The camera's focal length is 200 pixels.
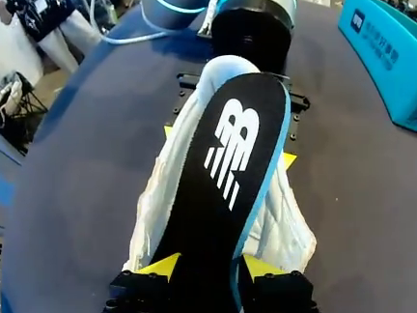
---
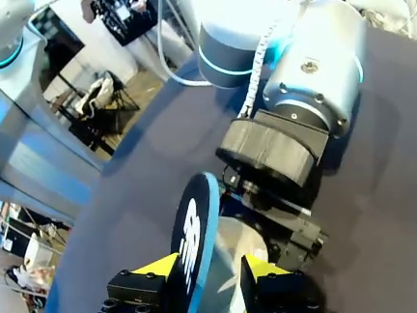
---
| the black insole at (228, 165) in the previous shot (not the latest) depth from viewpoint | 115 millimeters. |
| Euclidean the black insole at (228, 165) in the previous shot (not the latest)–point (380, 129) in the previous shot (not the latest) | 279 millimeters. |
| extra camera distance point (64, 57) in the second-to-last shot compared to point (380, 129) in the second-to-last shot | 915 millimeters. |
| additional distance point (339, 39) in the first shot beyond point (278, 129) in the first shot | 255 millimeters. |
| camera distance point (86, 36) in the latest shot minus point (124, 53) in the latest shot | -616 millimeters. |
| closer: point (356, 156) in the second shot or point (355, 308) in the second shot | Point (355, 308) in the second shot. |
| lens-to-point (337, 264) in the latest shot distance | 163 millimeters. |
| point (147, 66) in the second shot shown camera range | 1550 millimeters. |
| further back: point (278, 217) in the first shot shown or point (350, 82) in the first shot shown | Point (350, 82) in the first shot shown. |
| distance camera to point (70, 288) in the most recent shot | 284 millimeters. |
